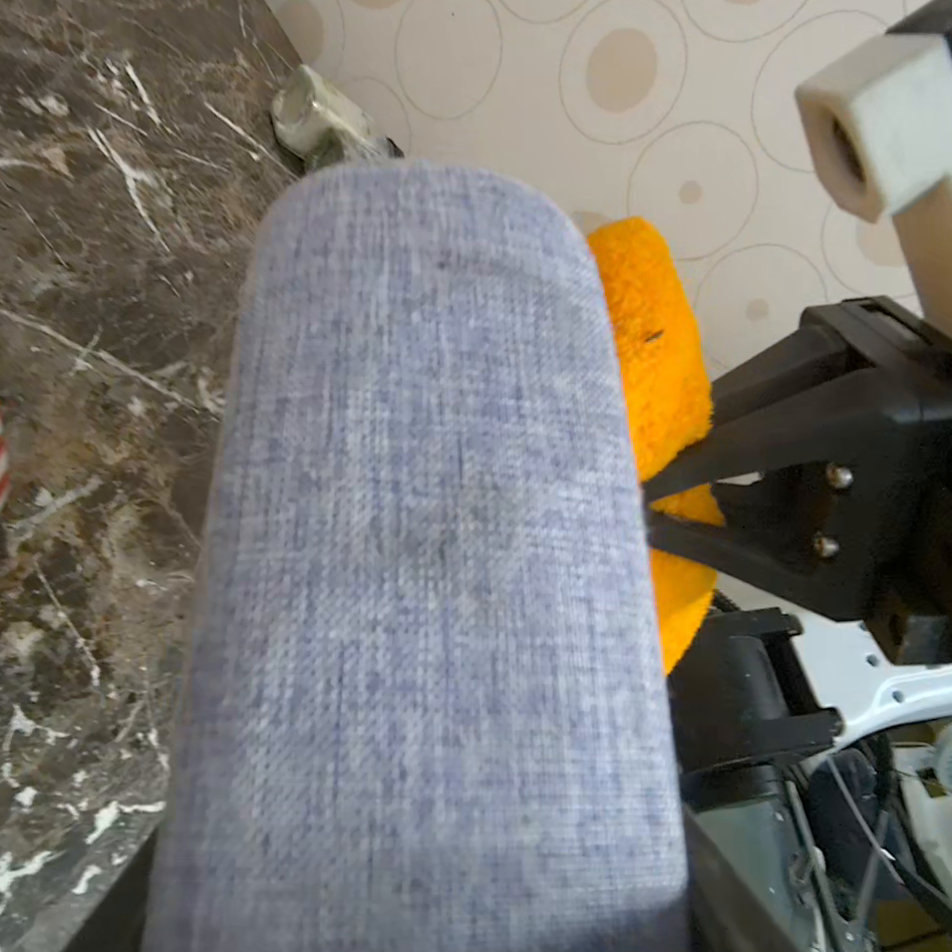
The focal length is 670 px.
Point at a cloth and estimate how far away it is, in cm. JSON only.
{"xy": [420, 882], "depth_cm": 6.6}
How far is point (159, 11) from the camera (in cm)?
45.0
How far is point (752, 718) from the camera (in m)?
0.305
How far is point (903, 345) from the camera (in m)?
0.185
